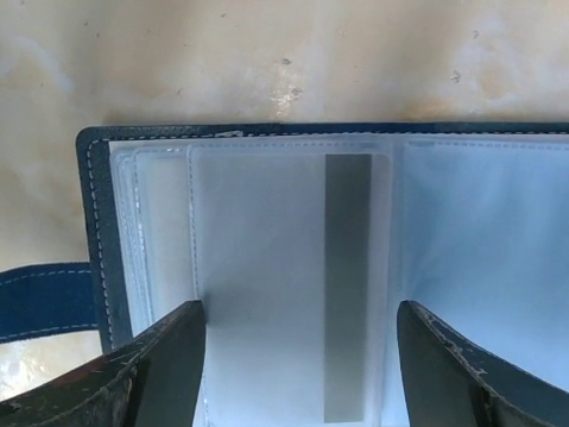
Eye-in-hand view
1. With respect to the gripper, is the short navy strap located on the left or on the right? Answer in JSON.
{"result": "left"}
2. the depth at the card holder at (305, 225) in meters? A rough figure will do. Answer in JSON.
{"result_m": 0.15}
